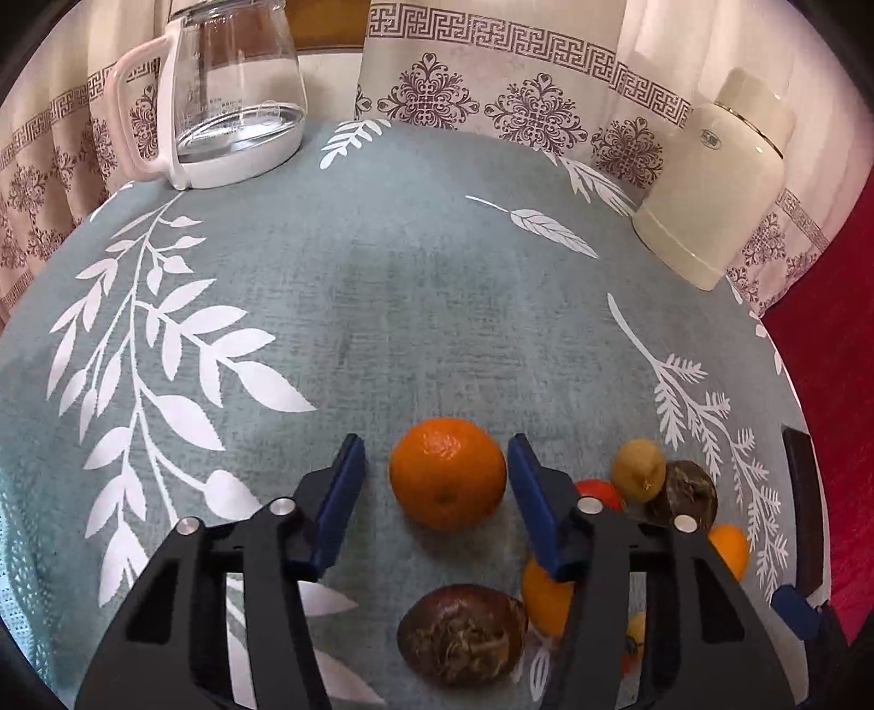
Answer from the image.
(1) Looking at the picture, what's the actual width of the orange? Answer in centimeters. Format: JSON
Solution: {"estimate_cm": 3.8}
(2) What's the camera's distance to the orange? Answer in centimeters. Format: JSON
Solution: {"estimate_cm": 9.5}
